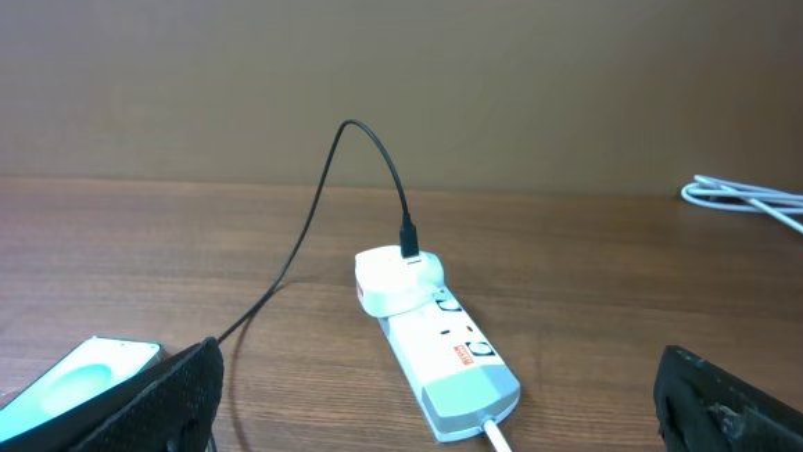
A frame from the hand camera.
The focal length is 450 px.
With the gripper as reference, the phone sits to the left.
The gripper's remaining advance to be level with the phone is 17.6 cm.
